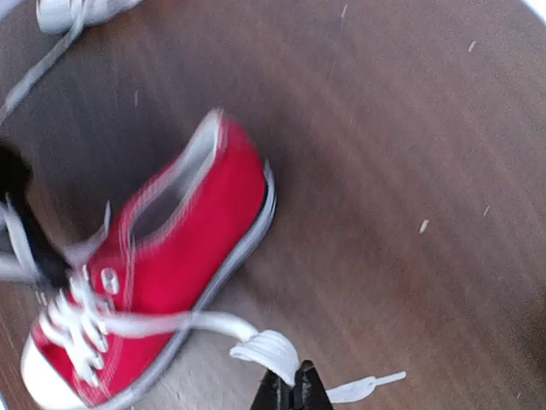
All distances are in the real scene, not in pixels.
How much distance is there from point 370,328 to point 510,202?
144 millimetres

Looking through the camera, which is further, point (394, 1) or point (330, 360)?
point (394, 1)

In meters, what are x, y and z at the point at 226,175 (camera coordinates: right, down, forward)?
(-0.025, -0.016, 0.171)

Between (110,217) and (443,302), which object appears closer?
(443,302)

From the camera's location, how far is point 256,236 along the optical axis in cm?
20.8

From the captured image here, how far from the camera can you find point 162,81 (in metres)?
0.259

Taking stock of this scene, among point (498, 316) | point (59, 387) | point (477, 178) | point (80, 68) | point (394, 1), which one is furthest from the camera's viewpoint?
point (80, 68)

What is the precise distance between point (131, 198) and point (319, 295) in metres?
0.157

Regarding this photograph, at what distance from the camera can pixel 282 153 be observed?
0.763 feet

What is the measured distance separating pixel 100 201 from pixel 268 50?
0.186 metres

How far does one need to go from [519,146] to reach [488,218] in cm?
7.4

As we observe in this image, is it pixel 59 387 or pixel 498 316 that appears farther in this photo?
pixel 498 316

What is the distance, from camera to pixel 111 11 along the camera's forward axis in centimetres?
28.3

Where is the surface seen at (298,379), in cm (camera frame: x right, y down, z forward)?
(0.7, 4.8, 8.1)

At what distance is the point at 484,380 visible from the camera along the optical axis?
17.9cm

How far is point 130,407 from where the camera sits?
20.1cm

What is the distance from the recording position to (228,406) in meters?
0.196

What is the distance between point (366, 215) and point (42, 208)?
273mm

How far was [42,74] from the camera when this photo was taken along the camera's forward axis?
286mm

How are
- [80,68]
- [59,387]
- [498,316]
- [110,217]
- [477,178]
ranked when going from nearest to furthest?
[59,387]
[498,316]
[477,178]
[110,217]
[80,68]

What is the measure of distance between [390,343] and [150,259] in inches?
6.28

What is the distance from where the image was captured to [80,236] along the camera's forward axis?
0.236 metres

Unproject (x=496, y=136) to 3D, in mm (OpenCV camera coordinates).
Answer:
(180, -55, 218)
